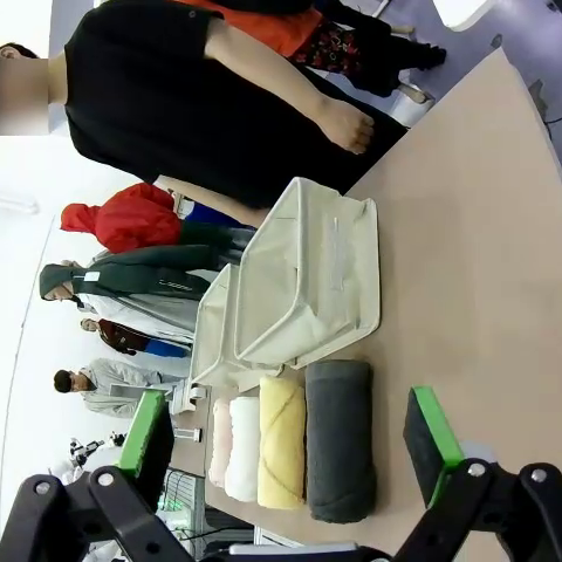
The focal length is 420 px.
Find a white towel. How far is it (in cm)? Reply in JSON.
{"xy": [241, 477], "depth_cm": 76.1}
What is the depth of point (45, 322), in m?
4.26
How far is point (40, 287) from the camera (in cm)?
200.4
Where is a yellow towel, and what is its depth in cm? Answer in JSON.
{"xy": [280, 397], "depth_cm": 68.3}
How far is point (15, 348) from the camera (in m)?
3.98
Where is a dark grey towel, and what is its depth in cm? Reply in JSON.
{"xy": [340, 494], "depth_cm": 45.7}
